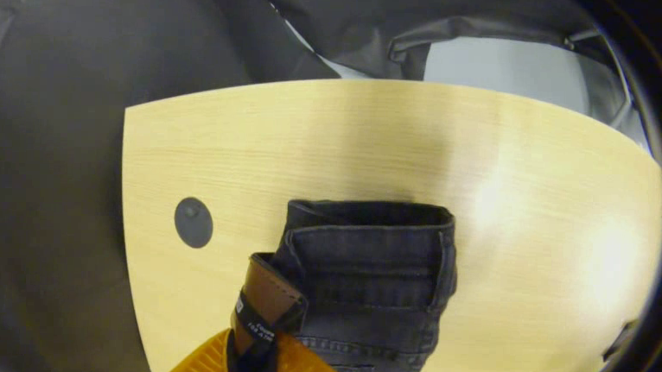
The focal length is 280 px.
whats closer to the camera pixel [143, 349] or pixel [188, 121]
pixel [188, 121]
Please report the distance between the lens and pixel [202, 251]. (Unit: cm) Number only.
24.0
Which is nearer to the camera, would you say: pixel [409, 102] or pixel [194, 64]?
pixel [409, 102]
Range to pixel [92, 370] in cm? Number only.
19.5
